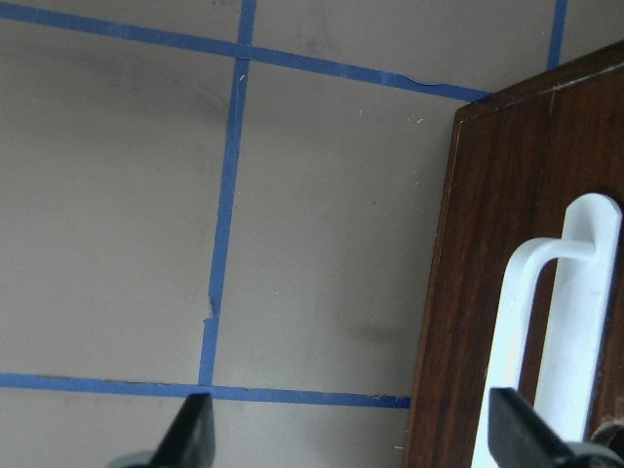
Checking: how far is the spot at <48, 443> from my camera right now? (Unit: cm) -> It's about 31.1 cm away.
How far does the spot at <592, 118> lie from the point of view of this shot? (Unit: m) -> About 0.201 m.
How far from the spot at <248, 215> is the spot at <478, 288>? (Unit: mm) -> It comes to 162 mm.
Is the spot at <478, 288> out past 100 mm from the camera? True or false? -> true
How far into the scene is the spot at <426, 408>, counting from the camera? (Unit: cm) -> Roughly 32.4 cm from the viewpoint.
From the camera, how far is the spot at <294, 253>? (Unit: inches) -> 13.0 in.
